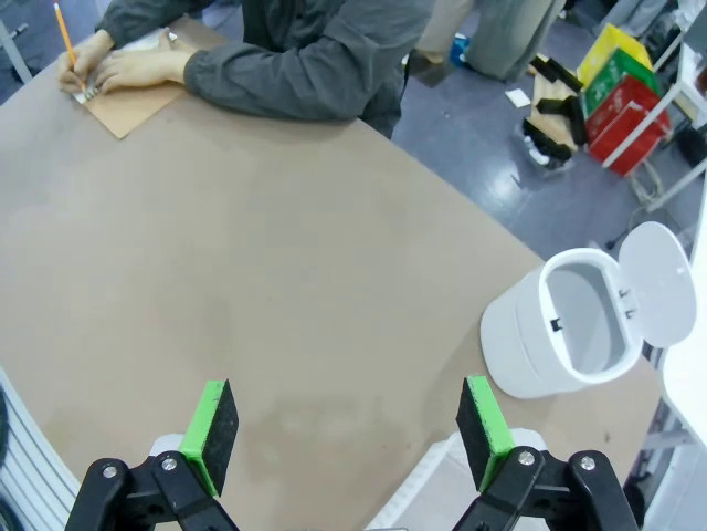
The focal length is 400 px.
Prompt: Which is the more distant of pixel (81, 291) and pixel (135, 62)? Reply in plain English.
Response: Pixel (135, 62).

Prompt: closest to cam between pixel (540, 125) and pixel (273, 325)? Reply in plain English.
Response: That's pixel (273, 325).

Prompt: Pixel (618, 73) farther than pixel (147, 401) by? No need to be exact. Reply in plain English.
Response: 1200 millimeters.

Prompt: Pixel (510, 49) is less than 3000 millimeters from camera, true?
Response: Yep

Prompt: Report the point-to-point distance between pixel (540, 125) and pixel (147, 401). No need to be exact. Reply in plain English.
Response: Somewhere around 1917 millimeters.

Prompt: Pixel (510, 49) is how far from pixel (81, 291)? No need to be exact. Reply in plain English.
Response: Close to 2008 millimeters.

